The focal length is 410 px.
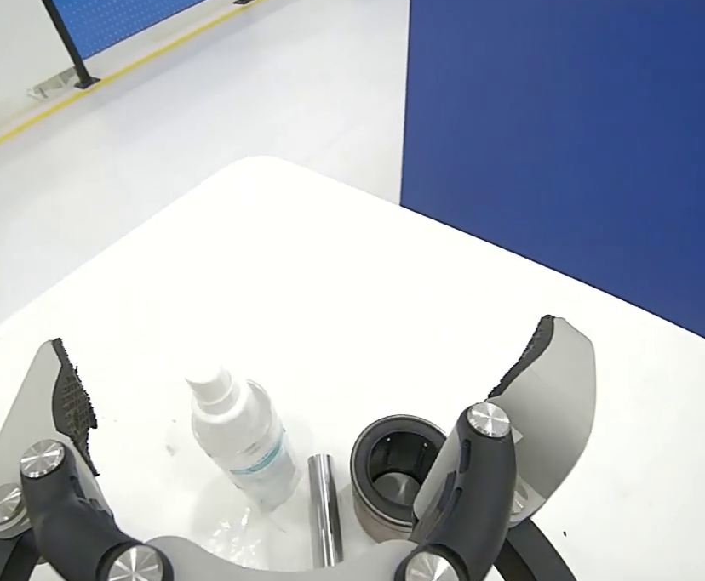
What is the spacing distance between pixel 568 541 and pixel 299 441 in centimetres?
17.2

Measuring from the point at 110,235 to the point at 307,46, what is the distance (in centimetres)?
166.4

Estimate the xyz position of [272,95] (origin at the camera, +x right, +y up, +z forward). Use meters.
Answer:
(-0.431, 0.969, 2.034)

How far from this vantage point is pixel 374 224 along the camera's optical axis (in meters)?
0.42

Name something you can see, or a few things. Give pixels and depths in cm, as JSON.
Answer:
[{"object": "white spray bottle", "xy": [242, 430], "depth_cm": 17.6}, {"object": "metal rod", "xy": [325, 512], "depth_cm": 24.1}]

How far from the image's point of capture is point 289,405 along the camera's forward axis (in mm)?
297

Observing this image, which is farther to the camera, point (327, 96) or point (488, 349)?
point (327, 96)

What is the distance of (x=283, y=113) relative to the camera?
1914 millimetres

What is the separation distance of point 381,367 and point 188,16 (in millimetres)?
3307

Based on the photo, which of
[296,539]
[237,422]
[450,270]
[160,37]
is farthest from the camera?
[160,37]

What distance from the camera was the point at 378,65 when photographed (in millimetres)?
2144

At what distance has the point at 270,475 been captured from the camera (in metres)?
0.21

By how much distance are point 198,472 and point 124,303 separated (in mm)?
195

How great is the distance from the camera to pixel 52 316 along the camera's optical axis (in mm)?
367

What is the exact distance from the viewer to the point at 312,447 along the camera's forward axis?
0.28m

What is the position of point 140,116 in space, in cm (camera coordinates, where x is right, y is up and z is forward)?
(-112.2, 90.3, 201.4)

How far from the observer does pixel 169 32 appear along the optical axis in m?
2.65

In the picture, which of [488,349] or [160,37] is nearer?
[488,349]
